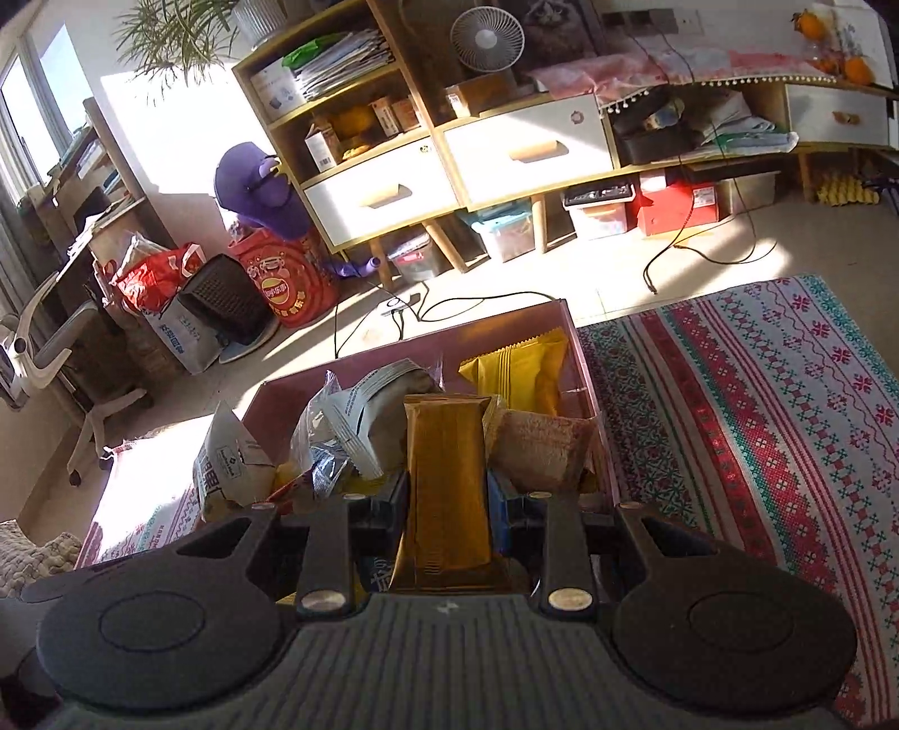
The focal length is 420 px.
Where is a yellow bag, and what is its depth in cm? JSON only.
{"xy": [522, 373], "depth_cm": 21.5}
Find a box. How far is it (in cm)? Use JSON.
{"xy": [323, 143], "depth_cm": 85.8}
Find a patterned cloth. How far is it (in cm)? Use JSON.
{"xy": [750, 406], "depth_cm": 19.0}
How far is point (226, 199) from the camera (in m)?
0.905
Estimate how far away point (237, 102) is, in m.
0.938
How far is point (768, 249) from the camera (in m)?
0.714
